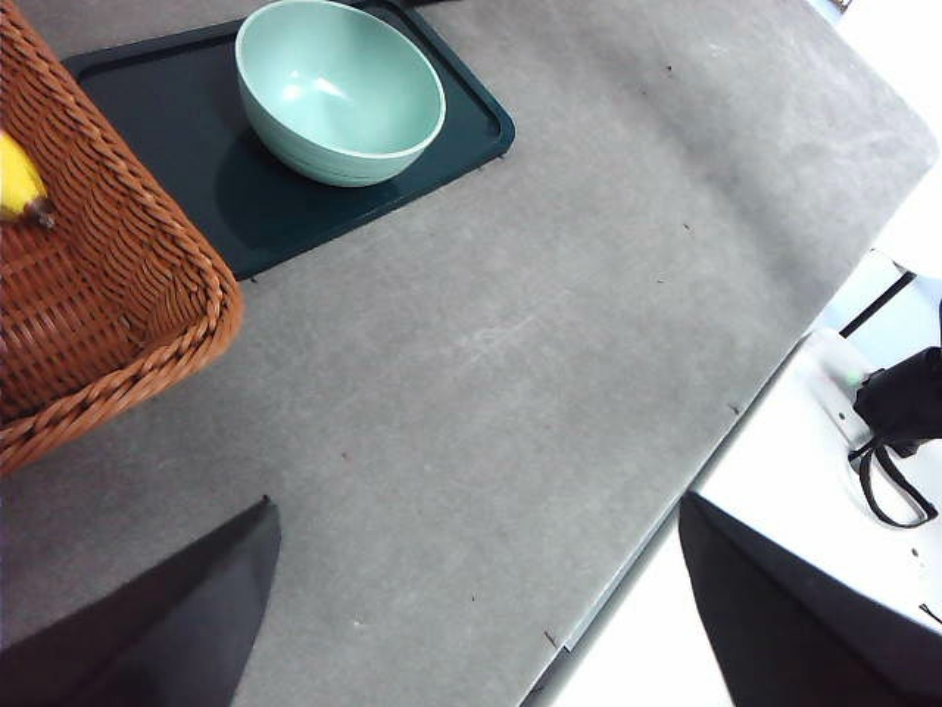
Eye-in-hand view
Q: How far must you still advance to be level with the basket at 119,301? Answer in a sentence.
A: The axial distance from the jaws to the basket at 119,301 is 20.5 centimeters.
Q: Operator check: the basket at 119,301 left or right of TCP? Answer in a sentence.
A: To bring the tool in line with the basket at 119,301, nudge it left.
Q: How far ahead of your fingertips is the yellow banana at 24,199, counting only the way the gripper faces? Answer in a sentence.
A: In the pointing direction, the distance still to close between the jaws and the yellow banana at 24,199 is 19.4 centimeters.
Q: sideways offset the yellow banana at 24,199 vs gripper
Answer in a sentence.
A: Seen from the wrist camera, the yellow banana at 24,199 is offset from the fingertips by 20.2 centimeters to the left.
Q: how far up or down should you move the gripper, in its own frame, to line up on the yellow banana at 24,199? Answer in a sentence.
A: The TCP, moving up or down in the gripper frame to center on the yellow banana at 24,199, needs to go 3.2 centimeters up.
